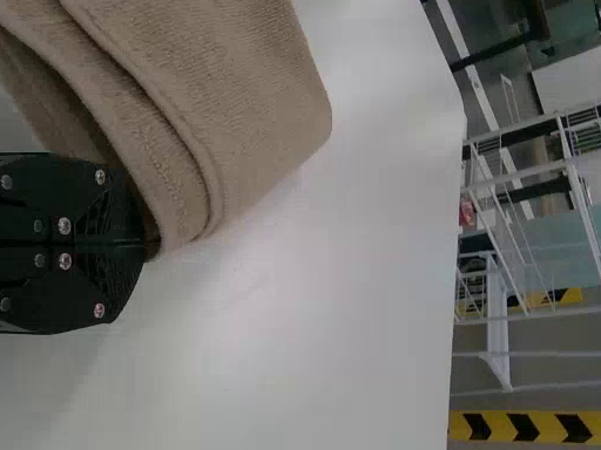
camera range to the spot at pixel (433, 191) (metres): 0.601
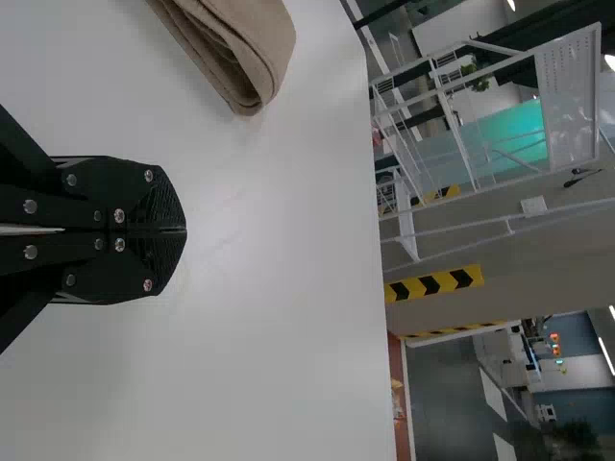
camera range to the spot at pixel (339, 113) (metres): 0.678
